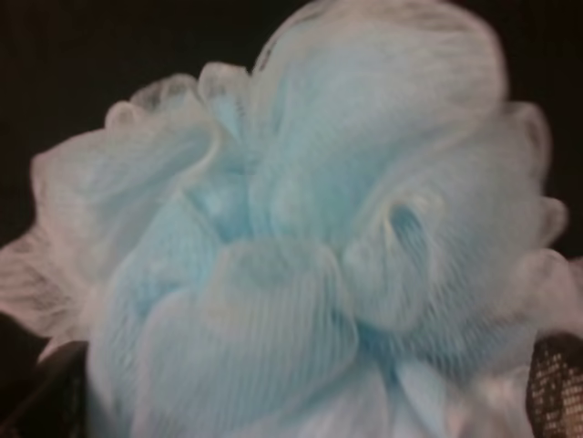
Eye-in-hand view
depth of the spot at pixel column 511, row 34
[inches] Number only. 8.5
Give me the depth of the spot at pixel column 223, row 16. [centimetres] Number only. 22.1
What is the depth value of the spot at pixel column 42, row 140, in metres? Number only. 0.217
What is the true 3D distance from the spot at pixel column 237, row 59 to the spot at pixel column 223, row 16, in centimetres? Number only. 1.9
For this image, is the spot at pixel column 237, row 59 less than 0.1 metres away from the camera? nope
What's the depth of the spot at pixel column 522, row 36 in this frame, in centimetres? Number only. 21.5
